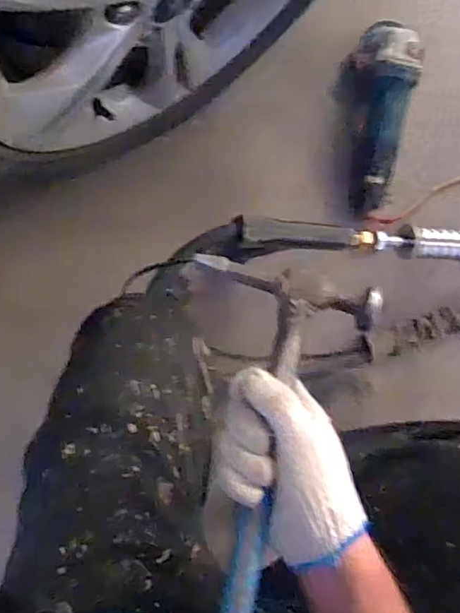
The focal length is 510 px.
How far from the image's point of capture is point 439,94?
3.009ft

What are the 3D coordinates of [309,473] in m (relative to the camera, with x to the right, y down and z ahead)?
(0.050, 0.105, 0.322)

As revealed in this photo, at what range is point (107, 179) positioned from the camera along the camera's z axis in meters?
0.818

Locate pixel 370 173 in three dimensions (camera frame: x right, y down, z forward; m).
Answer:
(0.205, -0.194, 0.758)

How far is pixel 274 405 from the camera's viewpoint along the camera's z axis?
34.0cm

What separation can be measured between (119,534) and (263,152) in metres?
0.573

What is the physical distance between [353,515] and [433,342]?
54.1 centimetres

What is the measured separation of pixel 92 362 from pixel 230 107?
1.514 ft

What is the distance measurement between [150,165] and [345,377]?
44.4cm

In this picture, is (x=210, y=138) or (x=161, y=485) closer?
(x=161, y=485)

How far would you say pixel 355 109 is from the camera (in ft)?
2.452

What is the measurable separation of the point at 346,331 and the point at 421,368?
0.137m

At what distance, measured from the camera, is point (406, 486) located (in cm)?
41.1

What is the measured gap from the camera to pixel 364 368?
789 millimetres

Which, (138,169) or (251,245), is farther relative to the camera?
(138,169)

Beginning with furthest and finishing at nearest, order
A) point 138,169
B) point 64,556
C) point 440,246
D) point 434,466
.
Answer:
point 138,169
point 440,246
point 64,556
point 434,466

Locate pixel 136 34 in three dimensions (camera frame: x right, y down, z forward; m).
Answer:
(-0.090, -0.263, 0.501)

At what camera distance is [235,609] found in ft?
1.088

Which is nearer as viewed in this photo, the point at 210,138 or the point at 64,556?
the point at 64,556

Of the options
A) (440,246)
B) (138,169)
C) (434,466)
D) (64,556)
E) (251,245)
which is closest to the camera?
(434,466)

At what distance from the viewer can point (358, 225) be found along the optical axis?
77.9cm

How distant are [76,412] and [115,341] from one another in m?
0.077

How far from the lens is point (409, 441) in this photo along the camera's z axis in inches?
16.70
